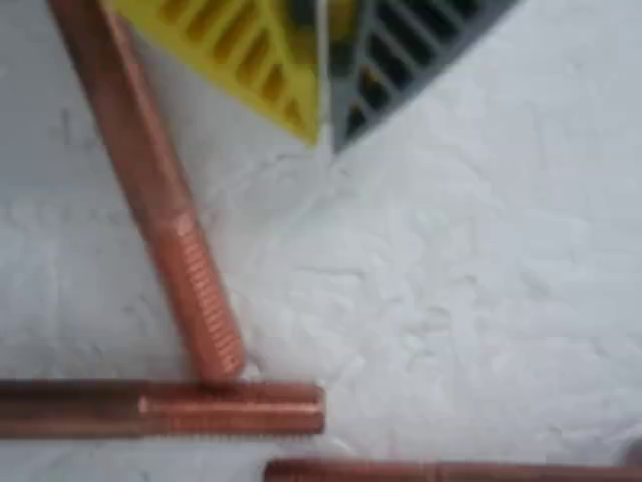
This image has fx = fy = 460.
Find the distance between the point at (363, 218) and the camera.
13 cm

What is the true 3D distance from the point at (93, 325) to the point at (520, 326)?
12 cm

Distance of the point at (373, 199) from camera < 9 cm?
no

